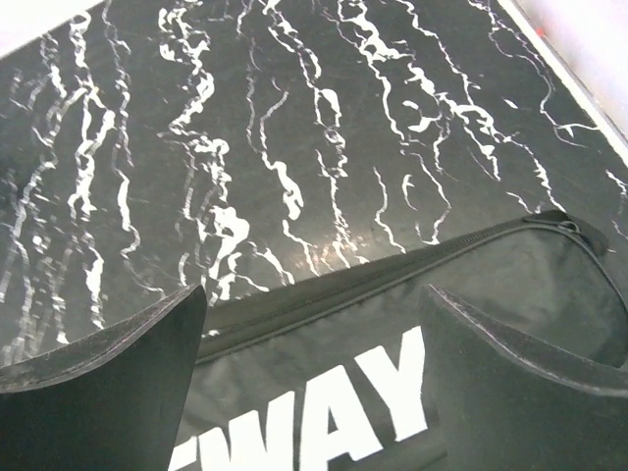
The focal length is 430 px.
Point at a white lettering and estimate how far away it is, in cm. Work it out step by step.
Pixel: (331, 397)
Edge pixels: (301, 435), (362, 406)
Apparent size = √((362 − 301)² + (435 − 406)²) = 68 px
Actual size ≈ 3.8 cm
Distance = focal length × actual size ÷ apparent size = 430 × 3.8 ÷ 68 = 24.0 cm
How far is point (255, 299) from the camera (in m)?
0.298
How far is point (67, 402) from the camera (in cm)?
6.8
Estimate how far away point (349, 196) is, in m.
0.305
